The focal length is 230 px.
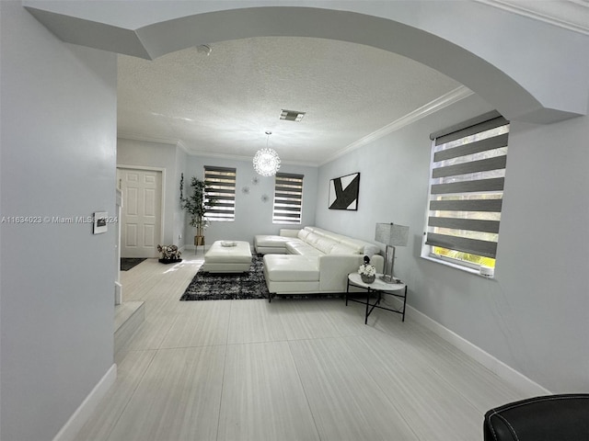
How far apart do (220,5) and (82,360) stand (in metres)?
1.95

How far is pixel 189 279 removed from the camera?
3.82m

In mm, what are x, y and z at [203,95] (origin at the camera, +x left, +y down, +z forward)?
(1086, -1505, 2797)

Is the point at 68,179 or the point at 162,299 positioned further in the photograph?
the point at 162,299

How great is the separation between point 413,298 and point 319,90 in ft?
8.74

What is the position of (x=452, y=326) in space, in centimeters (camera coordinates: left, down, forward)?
(-158, 106, 233)

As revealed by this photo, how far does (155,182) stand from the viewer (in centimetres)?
511

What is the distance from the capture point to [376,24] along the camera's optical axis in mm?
1193

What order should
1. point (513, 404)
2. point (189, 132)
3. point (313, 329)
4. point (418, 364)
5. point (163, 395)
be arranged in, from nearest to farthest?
point (513, 404), point (163, 395), point (418, 364), point (313, 329), point (189, 132)

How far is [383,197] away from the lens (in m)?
3.59

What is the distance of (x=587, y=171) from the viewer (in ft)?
4.80

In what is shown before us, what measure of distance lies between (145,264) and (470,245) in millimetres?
5234

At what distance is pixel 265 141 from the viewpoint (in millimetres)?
4727

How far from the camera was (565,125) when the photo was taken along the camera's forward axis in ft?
5.20

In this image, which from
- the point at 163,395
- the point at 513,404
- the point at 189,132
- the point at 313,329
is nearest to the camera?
the point at 513,404

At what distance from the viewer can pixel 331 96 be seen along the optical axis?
8.82 feet

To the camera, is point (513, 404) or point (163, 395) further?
point (163, 395)

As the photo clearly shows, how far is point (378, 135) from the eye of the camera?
149 inches

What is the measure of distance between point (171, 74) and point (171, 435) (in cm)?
296

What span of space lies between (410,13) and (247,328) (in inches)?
107

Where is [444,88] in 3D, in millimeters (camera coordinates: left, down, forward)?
(-1514, -1328, 2348)

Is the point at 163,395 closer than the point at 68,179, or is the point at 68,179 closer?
the point at 68,179

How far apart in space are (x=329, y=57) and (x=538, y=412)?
2475mm
